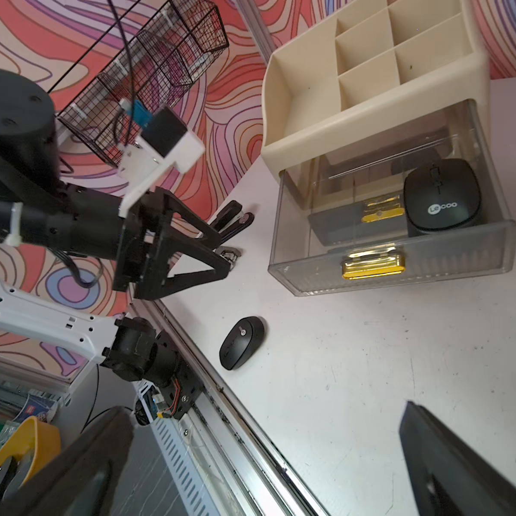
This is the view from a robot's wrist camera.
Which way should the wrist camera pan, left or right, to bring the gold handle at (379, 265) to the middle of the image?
Right
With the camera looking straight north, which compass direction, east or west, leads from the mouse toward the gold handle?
East
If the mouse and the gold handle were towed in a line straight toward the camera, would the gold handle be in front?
Yes
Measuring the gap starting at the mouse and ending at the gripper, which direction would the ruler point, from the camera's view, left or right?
Right
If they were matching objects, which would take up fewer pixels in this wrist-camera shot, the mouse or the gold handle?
The mouse
